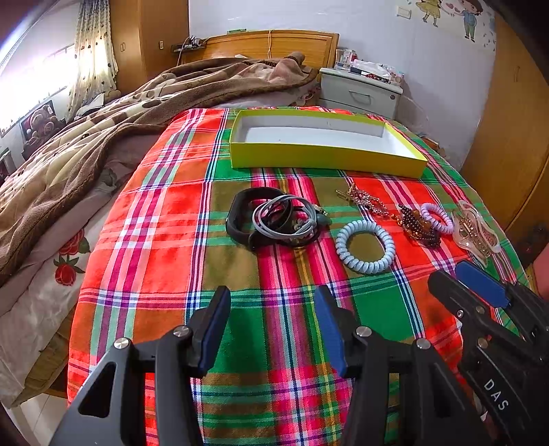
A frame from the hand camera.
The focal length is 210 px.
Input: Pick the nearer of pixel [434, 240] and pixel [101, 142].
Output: pixel [434, 240]
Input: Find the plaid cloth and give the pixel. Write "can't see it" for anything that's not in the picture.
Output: [161, 240]
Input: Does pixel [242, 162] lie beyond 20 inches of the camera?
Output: no
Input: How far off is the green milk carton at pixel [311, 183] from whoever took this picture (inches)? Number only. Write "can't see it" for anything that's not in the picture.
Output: can't see it
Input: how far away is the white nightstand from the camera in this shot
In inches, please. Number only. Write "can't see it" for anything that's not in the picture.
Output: 29.3
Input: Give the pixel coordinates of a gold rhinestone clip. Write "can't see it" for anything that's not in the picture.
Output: [365, 201]
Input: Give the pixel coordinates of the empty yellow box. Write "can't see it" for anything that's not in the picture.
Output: [323, 160]
